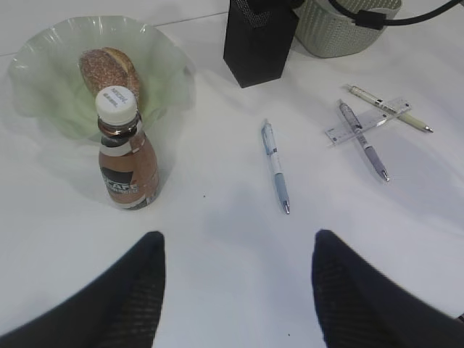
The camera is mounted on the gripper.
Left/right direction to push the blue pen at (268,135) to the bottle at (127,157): left.
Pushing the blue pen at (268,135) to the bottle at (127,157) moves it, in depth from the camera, closer
